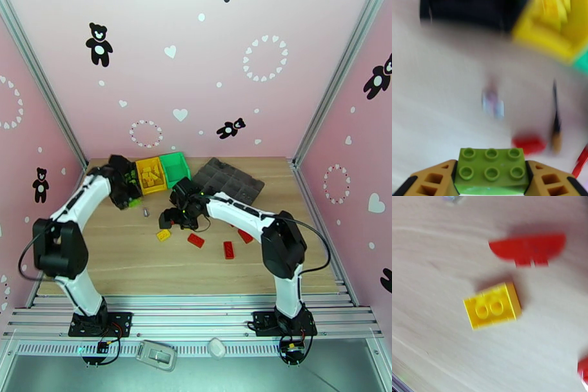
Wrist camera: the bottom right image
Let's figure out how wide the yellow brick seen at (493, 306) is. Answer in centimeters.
Close to 3 cm.
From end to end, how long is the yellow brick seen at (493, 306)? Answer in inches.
Around 2 in, longest side.
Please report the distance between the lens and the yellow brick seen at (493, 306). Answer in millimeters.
Roughly 168 mm from the viewpoint.
